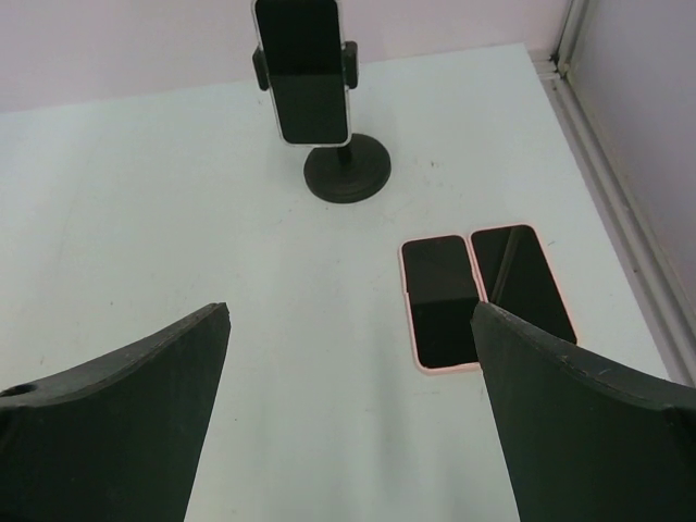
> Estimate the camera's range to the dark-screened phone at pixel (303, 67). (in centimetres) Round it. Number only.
38
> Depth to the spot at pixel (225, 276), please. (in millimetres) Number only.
485
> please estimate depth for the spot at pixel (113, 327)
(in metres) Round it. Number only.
0.47
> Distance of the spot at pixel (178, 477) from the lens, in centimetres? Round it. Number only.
11
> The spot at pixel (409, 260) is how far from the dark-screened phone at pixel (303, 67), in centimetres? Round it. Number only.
21
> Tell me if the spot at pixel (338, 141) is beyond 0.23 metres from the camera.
yes
